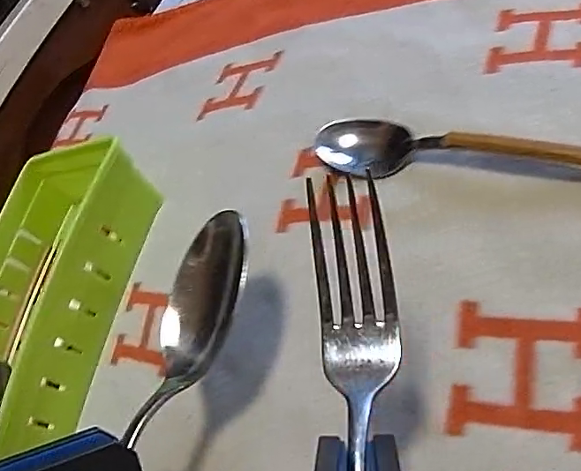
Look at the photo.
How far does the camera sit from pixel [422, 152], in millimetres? Around 211 millimetres
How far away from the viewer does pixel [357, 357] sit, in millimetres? Around 132 millimetres
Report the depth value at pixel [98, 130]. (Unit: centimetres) Around 39.7 centimetres
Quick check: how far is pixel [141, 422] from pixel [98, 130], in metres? Around 0.278 metres
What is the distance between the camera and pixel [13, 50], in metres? Around 0.434 metres
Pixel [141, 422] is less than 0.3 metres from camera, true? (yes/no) Yes
